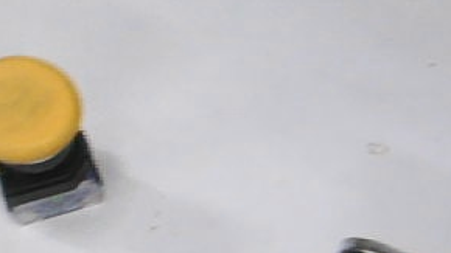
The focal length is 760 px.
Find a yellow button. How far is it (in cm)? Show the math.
Location: (19, 103)
Edge pixels: (20, 56), (20, 163)
Size in pixels = 163 − 56 = 107 px
True size ≈ 3.6 cm
Depth = focal length × true size / size in pixels = 760 × 3.6 / 107 = 25.6 cm
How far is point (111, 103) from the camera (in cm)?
32.9
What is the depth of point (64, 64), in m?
0.332
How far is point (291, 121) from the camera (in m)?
0.340
